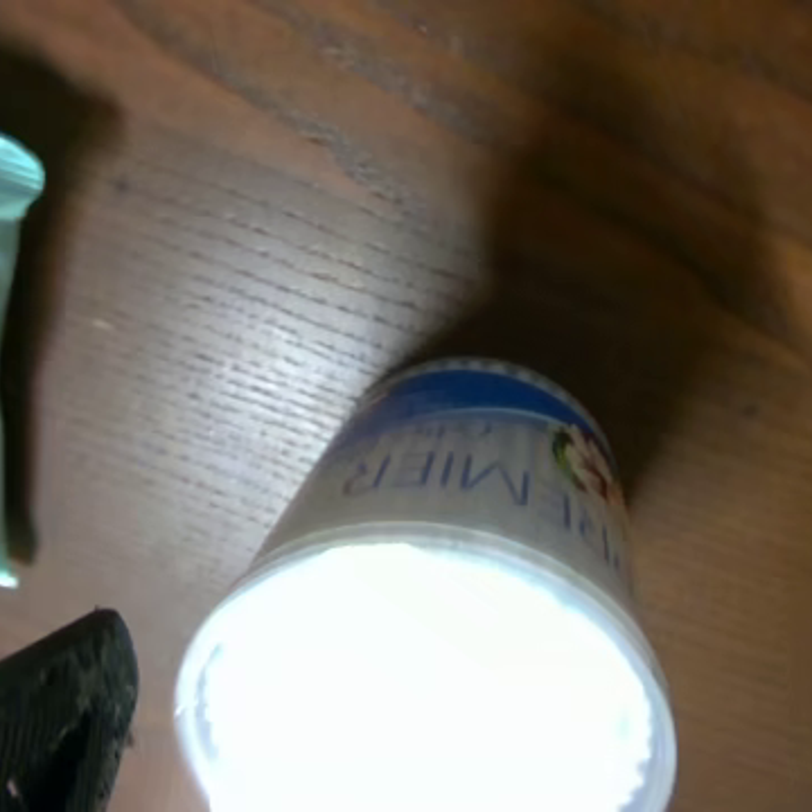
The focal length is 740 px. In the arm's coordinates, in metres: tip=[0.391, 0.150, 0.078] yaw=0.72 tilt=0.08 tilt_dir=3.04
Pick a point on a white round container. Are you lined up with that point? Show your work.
White round container: at (461, 497)
Going straight down, the gripper lands at: (495, 616)
Gap right in the image ≈ -0.006 m
Gap up in the image ≈ 0.012 m
Image right, in the arm's axes = (cos(yaw), sin(yaw)) = (cos(0.72), sin(0.72)) = (0.752, 0.659)
Image up, in the arm's axes = (-sin(yaw), cos(yaw)) = (-0.659, 0.752)
Move = gap right * image right + gap up * image up = -0.006 * (0.752, 0.659) + 0.012 * (-0.659, 0.752) = (-0.012, 0.005) m
New position = tip + move = (0.391, 0.150) + (-0.012, 0.005) = (0.379, 0.155) m
Length of the move = sqrt((-0.012)^2 + 0.005^2) = 0.013 m
Lined up (within 0.02 m)? 0.013 < 0.02, so yes
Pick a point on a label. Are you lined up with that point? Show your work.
Label: at (470, 449)
Going straight down, the gripper lands at: (495, 616)
Gap right in the image ≈ -0.006 m
Gap up in the image ≈ 0.012 m
Image right, in the arm's axes = (cos(yaw), sin(yaw)) = (cos(0.72), sin(0.72)) = (0.752, 0.659)
Image up, in the arm's axes = (-sin(yaw), cos(yaw)) = (-0.659, 0.752)
Move = gap right * image right + gap up * image up = -0.006 * (0.752, 0.659) + 0.012 * (-0.659, 0.752) = (-0.012, 0.005) m
New position = tip + move = (0.391, 0.150) + (-0.012, 0.005) = (0.379, 0.155) m
Length of the move = sqrt((-0.012)^2 + 0.005^2) = 0.013 m
Lined up (within 0.02 m)? 0.013 < 0.02, so yes
